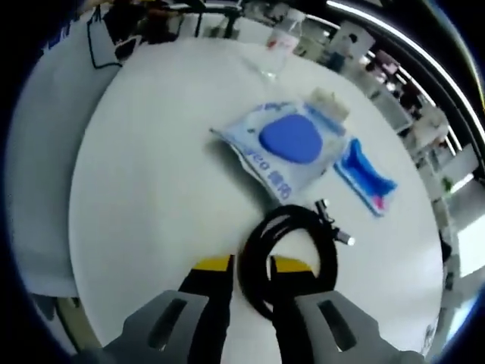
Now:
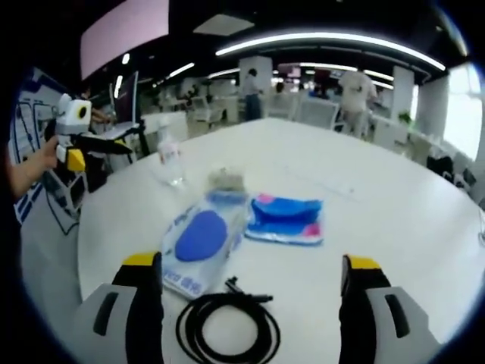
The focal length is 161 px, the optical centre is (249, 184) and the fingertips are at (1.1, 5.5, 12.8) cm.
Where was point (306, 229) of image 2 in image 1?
[376, 197]
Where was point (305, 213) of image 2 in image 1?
[381, 184]
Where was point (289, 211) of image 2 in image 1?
[372, 172]
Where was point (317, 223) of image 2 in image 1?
[383, 198]
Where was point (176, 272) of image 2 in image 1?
[264, 159]
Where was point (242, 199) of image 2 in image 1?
[341, 131]
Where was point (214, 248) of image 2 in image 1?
[307, 157]
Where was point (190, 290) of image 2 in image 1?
[278, 191]
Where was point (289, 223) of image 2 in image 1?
[367, 181]
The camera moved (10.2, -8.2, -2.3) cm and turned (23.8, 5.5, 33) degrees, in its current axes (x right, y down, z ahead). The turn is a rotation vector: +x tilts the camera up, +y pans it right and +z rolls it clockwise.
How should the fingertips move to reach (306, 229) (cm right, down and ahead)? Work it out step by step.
Match in image 1: (376, 197)
Lens distortion: too large to triangulate
Depth ≈ 25.4 cm
Right of the camera ≈ 9.6 cm
Down from the camera ≈ 7.5 cm
Offset = (right, down, depth) − fingertips = (9.6, 7.5, 25.4) − (1.1, 5.5, 12.8) = (8.5, 2.0, 12.6) cm
Is that point where the fingertips would close? no
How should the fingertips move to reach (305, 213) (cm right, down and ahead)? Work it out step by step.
Match in image 1: (381, 184)
Lens distortion: too large to triangulate
Depth ≈ 25.9 cm
Right of the camera ≈ 9.5 cm
Down from the camera ≈ 4.8 cm
Offset = (right, down, depth) − fingertips = (9.5, 4.8, 25.9) − (1.1, 5.5, 12.8) = (8.4, -0.7, 13.1) cm
Is that point where the fingertips would close? no
